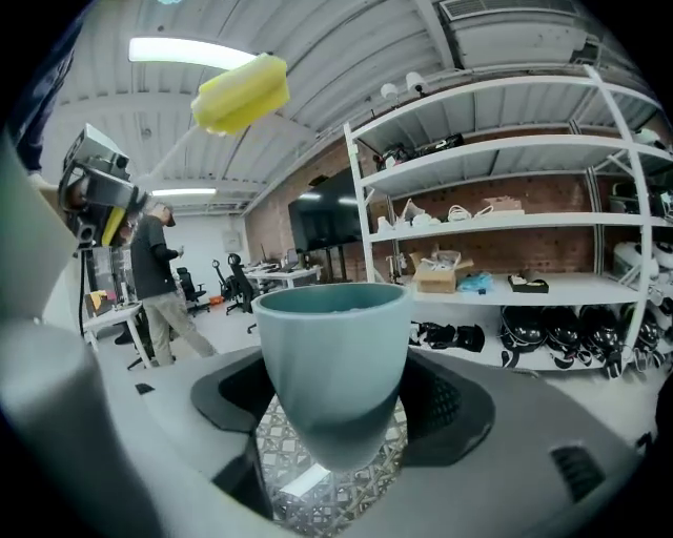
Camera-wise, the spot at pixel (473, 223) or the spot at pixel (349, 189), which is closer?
The spot at pixel (473, 223).

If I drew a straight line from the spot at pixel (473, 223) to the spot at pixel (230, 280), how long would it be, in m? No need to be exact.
3.6 m.

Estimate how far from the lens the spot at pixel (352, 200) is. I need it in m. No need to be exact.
1.3 m.

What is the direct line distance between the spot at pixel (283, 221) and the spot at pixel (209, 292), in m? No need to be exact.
3.1 m.

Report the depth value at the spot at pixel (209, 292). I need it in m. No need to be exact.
3.8 m.

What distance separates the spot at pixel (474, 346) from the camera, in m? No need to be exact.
0.8 m.

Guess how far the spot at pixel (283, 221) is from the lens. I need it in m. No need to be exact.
3.0 m.

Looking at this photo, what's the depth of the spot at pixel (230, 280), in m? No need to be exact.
2.8 m.

